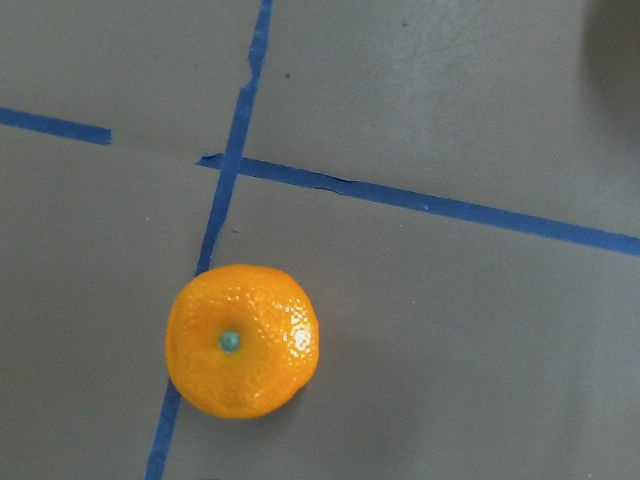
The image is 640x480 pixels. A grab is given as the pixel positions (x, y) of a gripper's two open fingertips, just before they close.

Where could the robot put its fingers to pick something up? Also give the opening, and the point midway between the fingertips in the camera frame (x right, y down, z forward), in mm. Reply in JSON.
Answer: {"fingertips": [[202, 257], [293, 415]], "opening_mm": 90, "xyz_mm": [-37, 48, 229]}

